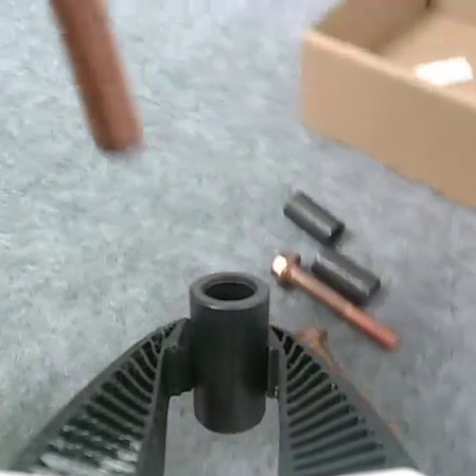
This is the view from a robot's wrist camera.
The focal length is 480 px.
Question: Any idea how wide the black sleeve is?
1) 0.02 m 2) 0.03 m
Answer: 1) 0.02 m

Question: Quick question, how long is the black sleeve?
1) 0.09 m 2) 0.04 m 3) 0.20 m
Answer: 2) 0.04 m

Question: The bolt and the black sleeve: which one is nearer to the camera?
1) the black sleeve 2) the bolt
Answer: 1) the black sleeve

